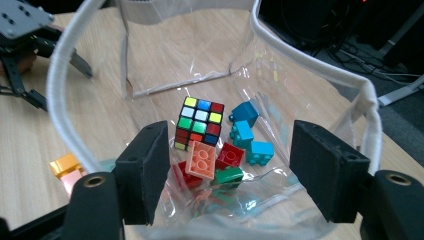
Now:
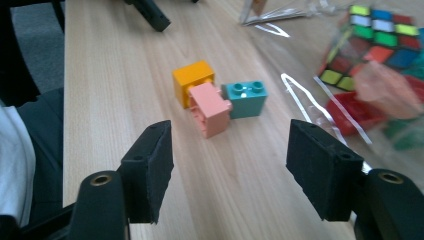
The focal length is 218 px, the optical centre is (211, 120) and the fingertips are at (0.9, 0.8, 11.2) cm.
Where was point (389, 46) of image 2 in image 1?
[200, 133]
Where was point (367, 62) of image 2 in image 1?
[193, 140]
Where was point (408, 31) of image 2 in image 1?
[216, 119]
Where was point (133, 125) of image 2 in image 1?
[20, 206]
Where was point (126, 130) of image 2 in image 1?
[13, 211]
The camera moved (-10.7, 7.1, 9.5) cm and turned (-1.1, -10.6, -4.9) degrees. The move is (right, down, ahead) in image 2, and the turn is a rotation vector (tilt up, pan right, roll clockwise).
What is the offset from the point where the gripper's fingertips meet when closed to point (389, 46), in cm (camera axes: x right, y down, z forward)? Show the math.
In image 1: (200, 133)
Lens distortion: small
Without the rotation = (200, 133) rotated by (1.1, 10.6, 4.9) degrees = (240, 130)
Shift in x = 240 - 389 = -149 px
Pixels from centre = 240 - 211 = 29 px
Depth = (focal length * move right - pixels from centre * move ahead) / shift = (218 * (-10.7) - 29 * 9.5) / (-149) = (-2332.6 - 275.5) / (-149) = -2608.1 / (-149) = 17.5 cm
Right of the camera ~ 14.5 cm
Down from the camera ~ -6.0 cm
From the fingertips = (right, down, depth) - fingertips = (14.5, -6.0, 17.5) - (0.9, 0.8, 11.2) = (13.6, -6.8, 6.3) cm
Would closing now pinch that exact spot? no
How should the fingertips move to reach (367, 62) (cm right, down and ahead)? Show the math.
In image 1: (193, 140)
Lens distortion: small
Without the rotation = (193, 140) rotated by (1.1, 10.6, 4.9) degrees = (232, 136)
Shift in x = 232 - 367 = -135 px
Pixels from centre = 232 - 211 = 21 px
Depth = (focal length * move right - pixels from centre * move ahead) / shift = (218 * (-10.7) - 21 * 9.5) / (-135) = (-2332.6 - 199.5) / (-135) = -2532.1 / (-135) = 18.8 cm
Right of the camera ~ 13.6 cm
Down from the camera ~ -5.1 cm
From the fingertips = (right, down, depth) - fingertips = (13.6, -5.1, 18.8) - (0.9, 0.8, 11.2) = (12.7, -5.9, 7.6) cm
Would closing now pinch that exact spot? no
